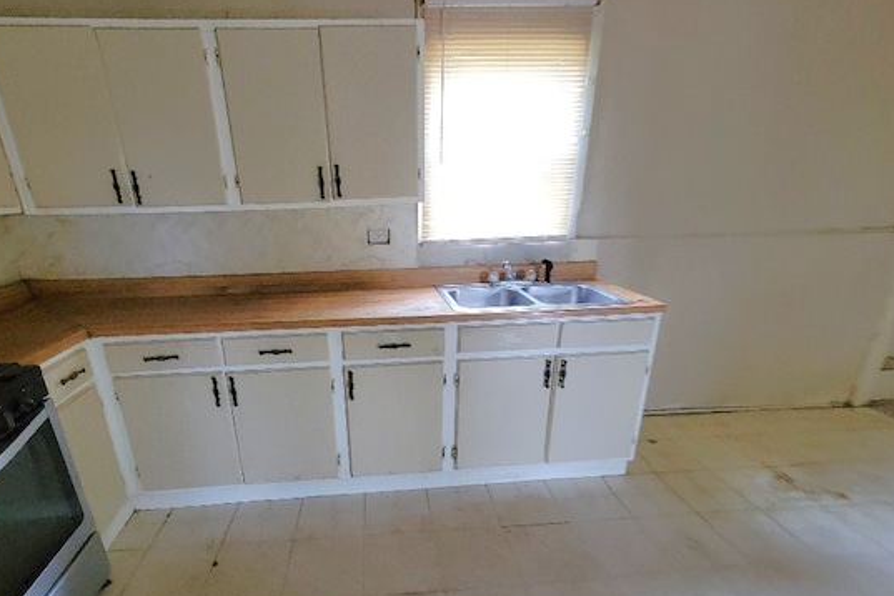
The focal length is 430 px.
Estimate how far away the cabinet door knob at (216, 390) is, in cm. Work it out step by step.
Edges: (213, 376), (218, 407)
True span ≈ 14.5 cm
Span in the image = sqrt((218 - 213)^2 + (407 - 376)^2) = 31 px
Depth = focal length * true span / span in the image = 430 * 14.5 / 31 = 201.1 cm
